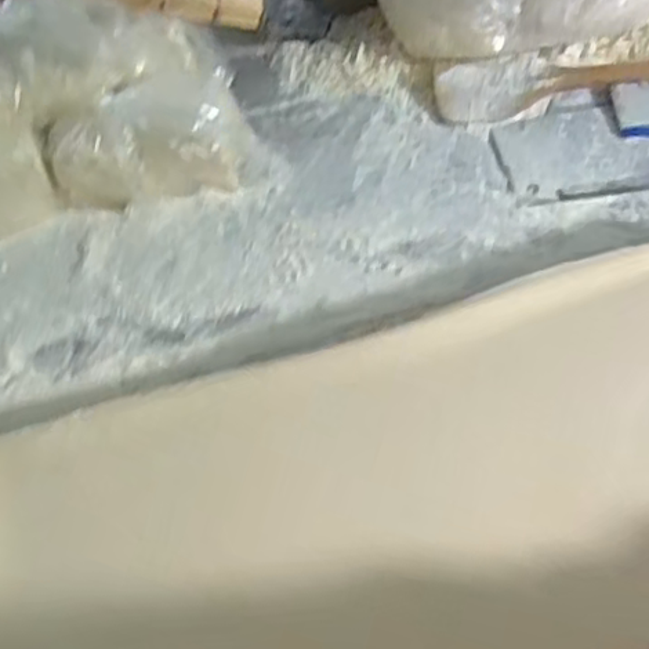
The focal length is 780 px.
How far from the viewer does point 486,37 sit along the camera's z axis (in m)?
0.846

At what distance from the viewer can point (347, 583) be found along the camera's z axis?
0.463m

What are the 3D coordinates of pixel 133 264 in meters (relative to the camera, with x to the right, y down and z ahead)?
(-0.178, -0.055, 0.727)

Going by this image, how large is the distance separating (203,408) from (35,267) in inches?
11.82

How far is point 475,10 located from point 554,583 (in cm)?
59.1

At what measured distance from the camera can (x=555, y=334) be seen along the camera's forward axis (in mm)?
550

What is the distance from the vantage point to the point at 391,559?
47.1 centimetres

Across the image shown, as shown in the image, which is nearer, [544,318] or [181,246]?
[544,318]

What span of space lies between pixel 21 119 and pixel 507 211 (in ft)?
1.490

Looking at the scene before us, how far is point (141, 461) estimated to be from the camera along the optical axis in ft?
1.594

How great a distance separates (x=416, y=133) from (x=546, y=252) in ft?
0.637

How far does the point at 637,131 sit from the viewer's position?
2.712ft

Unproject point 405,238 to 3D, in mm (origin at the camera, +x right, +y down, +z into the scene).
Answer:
(75, -79, 753)

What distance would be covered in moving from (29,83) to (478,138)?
1.423 ft

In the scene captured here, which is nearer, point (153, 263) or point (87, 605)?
point (87, 605)

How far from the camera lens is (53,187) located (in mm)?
737

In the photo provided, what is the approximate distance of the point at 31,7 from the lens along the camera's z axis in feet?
2.290

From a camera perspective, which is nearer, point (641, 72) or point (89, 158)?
point (89, 158)

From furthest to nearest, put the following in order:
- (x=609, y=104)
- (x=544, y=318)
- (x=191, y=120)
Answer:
1. (x=609, y=104)
2. (x=191, y=120)
3. (x=544, y=318)

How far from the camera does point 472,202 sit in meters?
0.780

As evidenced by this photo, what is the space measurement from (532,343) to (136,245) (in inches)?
15.19

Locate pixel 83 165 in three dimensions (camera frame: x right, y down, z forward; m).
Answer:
(-0.221, -0.145, 0.728)

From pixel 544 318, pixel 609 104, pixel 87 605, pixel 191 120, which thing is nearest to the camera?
pixel 87 605
